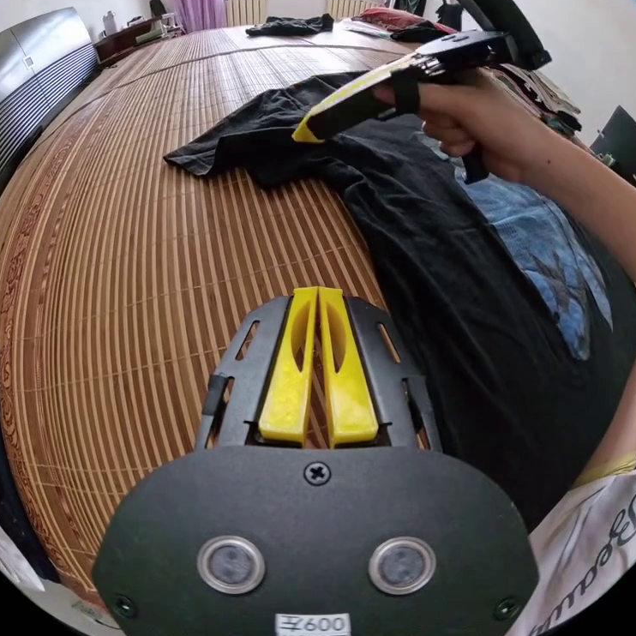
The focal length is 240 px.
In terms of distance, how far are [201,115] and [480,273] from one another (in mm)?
553

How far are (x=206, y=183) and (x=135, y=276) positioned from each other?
153mm

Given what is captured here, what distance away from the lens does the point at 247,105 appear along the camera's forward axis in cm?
33.2

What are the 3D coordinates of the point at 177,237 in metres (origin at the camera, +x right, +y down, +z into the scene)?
(-0.164, -0.089, 0.242)

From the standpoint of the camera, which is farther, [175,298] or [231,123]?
[231,123]

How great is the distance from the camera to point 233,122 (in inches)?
12.50

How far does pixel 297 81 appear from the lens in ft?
1.274

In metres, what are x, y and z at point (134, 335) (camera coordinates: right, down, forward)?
(-0.186, 0.022, 0.205)

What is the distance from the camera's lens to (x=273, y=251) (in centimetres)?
24.8

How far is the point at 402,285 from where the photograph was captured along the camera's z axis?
241mm

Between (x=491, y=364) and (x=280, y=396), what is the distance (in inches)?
9.87

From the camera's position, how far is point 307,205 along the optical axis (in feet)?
0.892

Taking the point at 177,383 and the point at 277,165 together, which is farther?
the point at 277,165

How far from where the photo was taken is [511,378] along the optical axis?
218 millimetres

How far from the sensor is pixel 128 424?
177mm

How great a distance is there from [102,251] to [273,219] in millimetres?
230

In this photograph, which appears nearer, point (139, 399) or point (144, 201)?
point (139, 399)

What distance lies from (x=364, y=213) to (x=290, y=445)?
263 mm

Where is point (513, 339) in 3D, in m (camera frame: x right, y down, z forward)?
(0.231, 0.032, 0.232)

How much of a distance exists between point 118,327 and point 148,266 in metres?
0.076

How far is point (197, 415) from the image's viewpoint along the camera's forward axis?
0.629 ft
